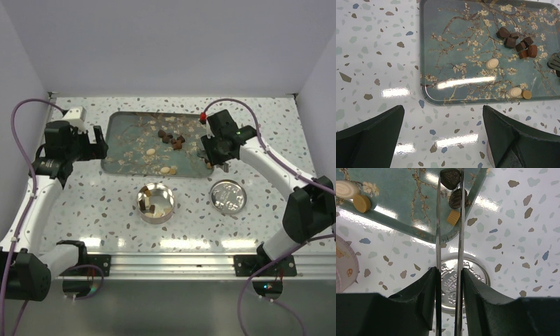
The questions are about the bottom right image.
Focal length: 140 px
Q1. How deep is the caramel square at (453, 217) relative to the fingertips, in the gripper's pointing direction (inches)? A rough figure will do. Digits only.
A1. 4

